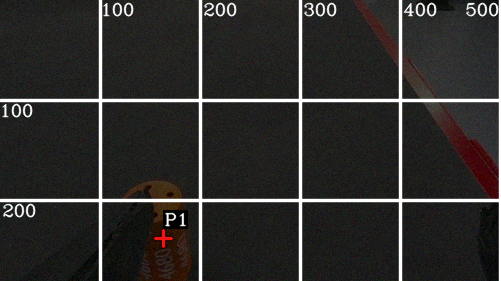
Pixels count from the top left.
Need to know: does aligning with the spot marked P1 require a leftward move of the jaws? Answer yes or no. yes
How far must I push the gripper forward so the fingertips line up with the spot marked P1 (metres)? 0.120
